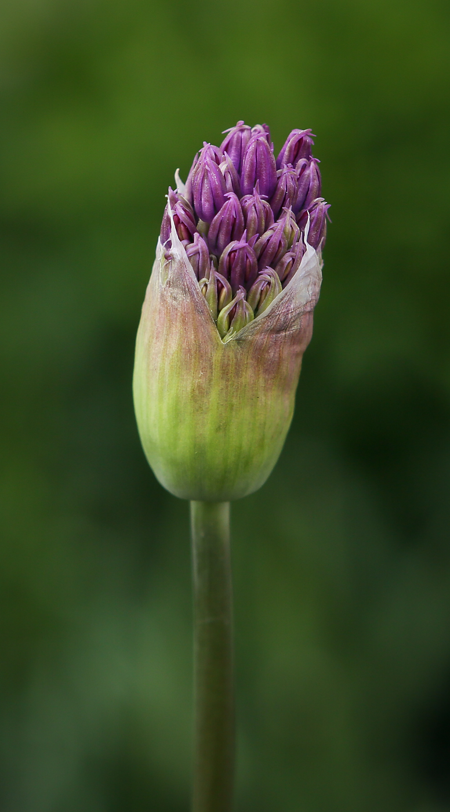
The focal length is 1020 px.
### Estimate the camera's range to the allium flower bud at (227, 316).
14.2 cm.

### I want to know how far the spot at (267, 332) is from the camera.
14.3 cm.

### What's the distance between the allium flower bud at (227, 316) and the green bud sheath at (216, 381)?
0.9 cm.

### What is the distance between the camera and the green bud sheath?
14.3 cm.

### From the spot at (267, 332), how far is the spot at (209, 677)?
5.8 cm.

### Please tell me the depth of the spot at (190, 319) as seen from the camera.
14.3 cm.

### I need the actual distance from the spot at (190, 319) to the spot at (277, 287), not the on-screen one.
1.3 cm.

